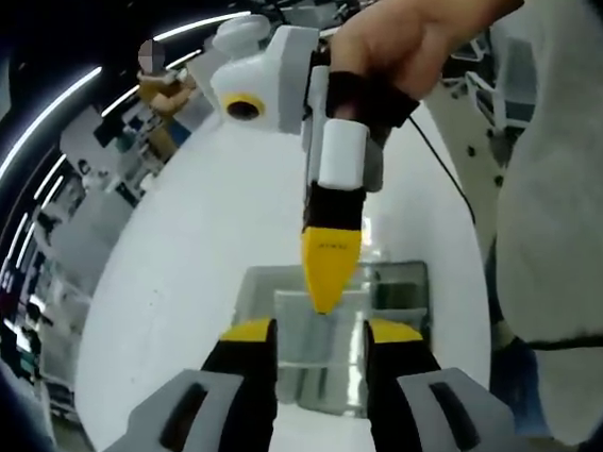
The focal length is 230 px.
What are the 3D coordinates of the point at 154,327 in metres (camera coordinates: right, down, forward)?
(-0.315, 0.213, 0.369)

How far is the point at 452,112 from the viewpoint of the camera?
149.5 cm

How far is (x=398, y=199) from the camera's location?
32.0 cm

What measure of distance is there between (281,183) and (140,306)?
45.9 centimetres

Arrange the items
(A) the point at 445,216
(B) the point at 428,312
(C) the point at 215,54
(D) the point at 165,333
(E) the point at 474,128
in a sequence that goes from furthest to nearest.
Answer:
(E) the point at 474,128, (C) the point at 215,54, (D) the point at 165,333, (A) the point at 445,216, (B) the point at 428,312

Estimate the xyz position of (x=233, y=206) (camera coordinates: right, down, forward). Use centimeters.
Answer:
(-15.0, -4.2, 48.3)

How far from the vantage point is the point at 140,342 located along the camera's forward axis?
35.9 cm

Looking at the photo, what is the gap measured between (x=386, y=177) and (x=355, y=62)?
283 mm

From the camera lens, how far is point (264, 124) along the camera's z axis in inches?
5.98

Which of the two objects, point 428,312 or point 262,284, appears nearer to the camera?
point 428,312

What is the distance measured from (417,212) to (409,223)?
2.4 centimetres

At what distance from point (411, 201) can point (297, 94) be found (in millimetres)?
255

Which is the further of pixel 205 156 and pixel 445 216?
pixel 205 156

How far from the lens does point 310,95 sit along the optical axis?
113 millimetres

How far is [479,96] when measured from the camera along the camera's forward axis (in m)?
0.829

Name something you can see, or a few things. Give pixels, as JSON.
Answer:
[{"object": "open clear case", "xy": [397, 296]}, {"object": "divider", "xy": [317, 344]}]

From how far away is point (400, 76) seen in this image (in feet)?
0.387

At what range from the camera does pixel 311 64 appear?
0.103 m
